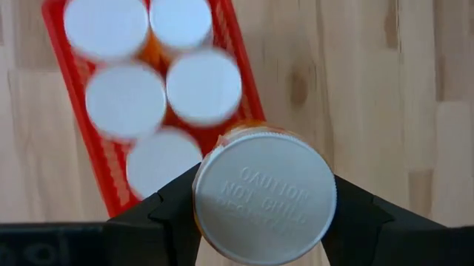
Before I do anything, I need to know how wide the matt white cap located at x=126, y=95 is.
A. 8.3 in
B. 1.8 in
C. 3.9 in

B. 1.8 in

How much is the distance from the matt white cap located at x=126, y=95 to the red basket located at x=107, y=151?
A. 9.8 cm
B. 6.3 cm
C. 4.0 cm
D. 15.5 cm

C. 4.0 cm

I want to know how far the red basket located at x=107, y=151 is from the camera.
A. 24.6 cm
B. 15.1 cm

B. 15.1 cm

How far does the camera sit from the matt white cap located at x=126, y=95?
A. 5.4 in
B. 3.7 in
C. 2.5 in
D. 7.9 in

A. 5.4 in

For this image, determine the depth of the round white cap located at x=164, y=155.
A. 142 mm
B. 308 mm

A. 142 mm

